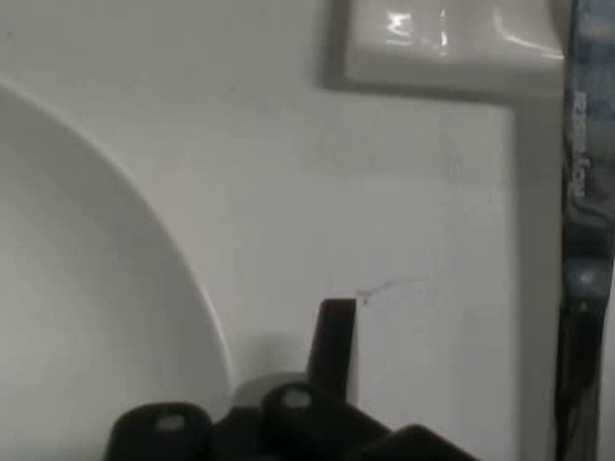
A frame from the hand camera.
What's the depth of the white plate @ column 23, row 315 in this frame? [centimetres] Leave out the unit. Answer: 22.1
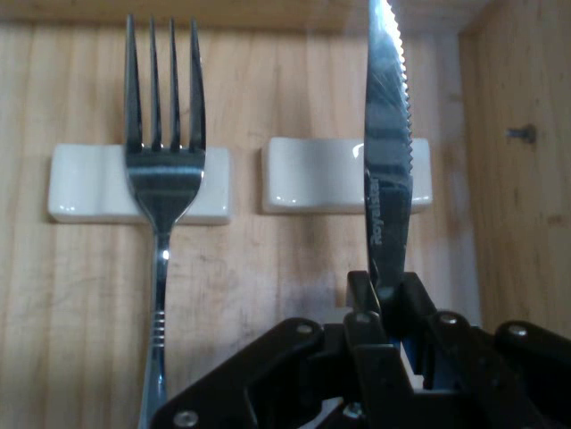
What's the depth of the blade @ column 388, row 171 in this frame? [centimetres] Leave out the unit. Answer: 16.8
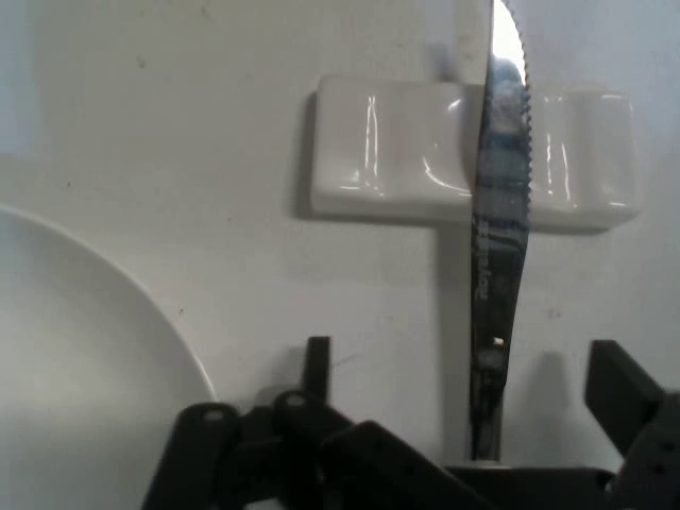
What's the depth of the serrated blade @ column 499, row 202 in this frame? [centimetres] Leave out the unit. Answer: 20.3
